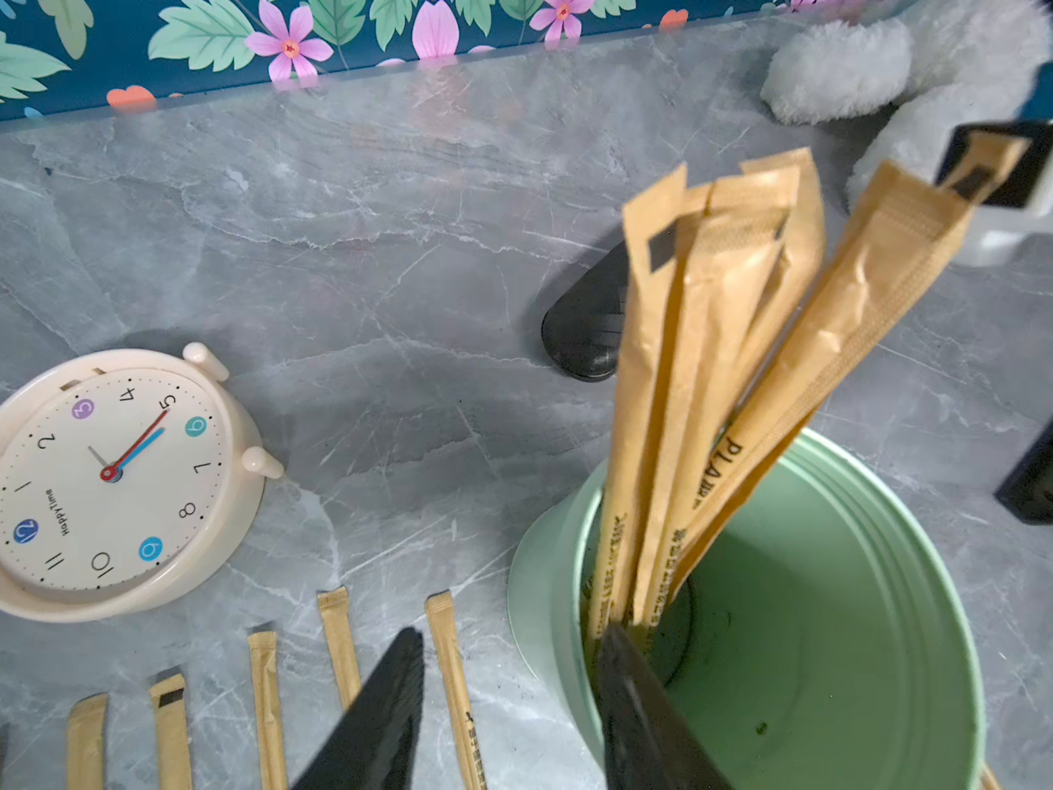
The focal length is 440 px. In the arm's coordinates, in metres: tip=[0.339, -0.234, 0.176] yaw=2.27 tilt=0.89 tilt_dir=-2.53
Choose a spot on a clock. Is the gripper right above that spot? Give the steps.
Clock: pixel (115, 470)
Going straight down, the gripper lands at: (487, 623)
Gap right in the image ≈ -0.189 m
Gap up in the image ≈ 0.066 m
Image right, in the arm's axes = (cos(yaw), sin(yaw)) = (cos(2.27), sin(2.27)) = (-0.644, 0.765)
Image up, in the arm's axes = (-sin(yaw), cos(yaw)) = (-0.765, -0.644)
Move = gap right × image right + gap up × image up = -0.189 × (-0.644, 0.765) + 0.066 × (-0.765, -0.644) = (0.071, -0.187) m
New position = tip + move = (0.339, -0.234) + (0.071, -0.187) = (0.410, -0.421) m
Distance to move = √(0.071² + (-0.187)²) = 0.200 m
Lined up (within 0.02 m)? 0.200 ≥ 0.02, so no
